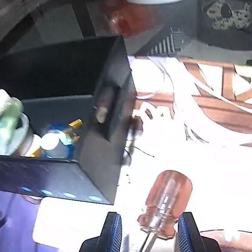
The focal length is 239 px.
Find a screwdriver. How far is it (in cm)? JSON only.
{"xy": [162, 206], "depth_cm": 15.1}
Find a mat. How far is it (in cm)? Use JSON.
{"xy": [235, 140], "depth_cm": 19.2}
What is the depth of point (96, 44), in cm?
17.8
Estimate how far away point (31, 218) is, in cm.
18.3
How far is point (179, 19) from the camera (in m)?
0.31
